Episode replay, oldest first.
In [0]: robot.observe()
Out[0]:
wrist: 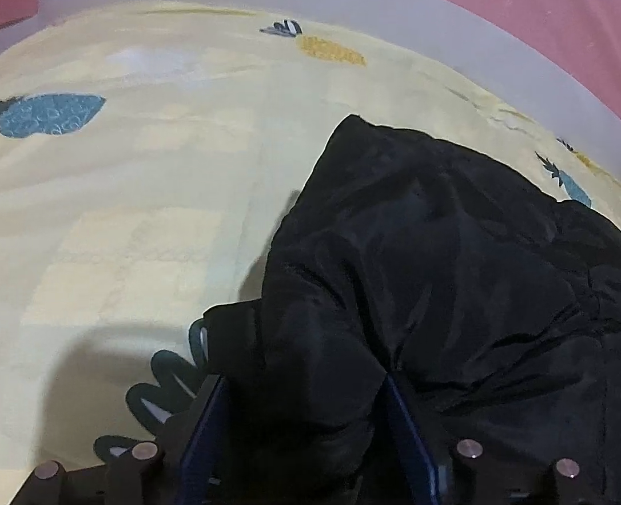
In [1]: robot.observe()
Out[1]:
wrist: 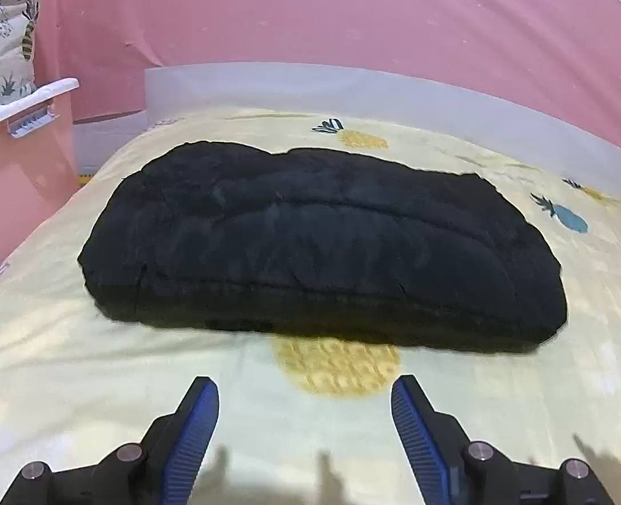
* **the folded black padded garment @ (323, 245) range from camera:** 11 inches
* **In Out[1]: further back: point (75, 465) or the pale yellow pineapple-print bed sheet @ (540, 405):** the pale yellow pineapple-print bed sheet @ (540, 405)
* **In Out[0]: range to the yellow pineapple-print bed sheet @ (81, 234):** 7 inches
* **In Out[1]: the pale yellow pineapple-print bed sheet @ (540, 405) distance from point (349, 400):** 8 inches
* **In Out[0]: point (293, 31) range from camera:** 20 inches
